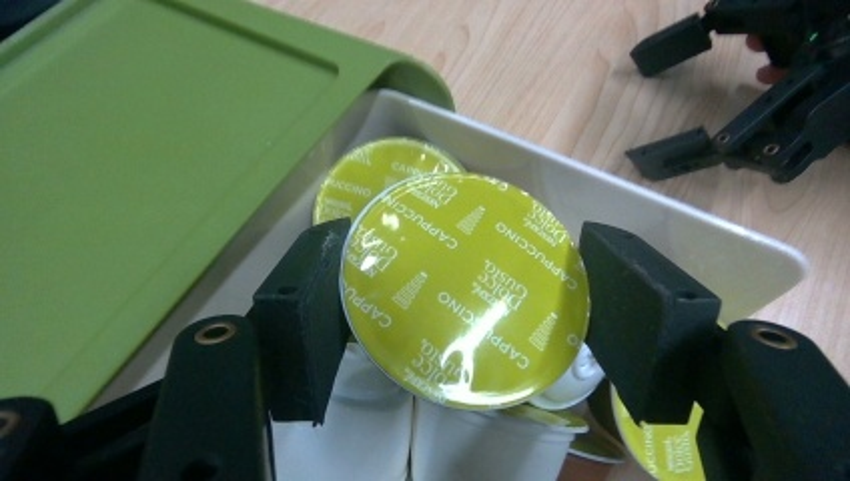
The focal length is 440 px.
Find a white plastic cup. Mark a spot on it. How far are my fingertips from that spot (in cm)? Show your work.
Where the fingertips would meet: at (464, 265), depth ≈ 11.2 cm
White plastic cup: at (474, 445), depth ≈ 10.9 cm
Forward = object depth - fingertip depth = 10.9 - 11.2 = -0.3 cm
Right of the fingertips ≈ 0.2 cm
Down from the fingertips ≈ 4.5 cm
Distance = √(forward² + right² + down²) = √((-0.3)² + 0.2² + 4.5²) = 4.5 cm
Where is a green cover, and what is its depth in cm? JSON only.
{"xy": [173, 97], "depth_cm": 12.6}
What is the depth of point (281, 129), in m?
0.116
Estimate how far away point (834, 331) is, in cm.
20.1
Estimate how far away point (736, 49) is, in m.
0.287
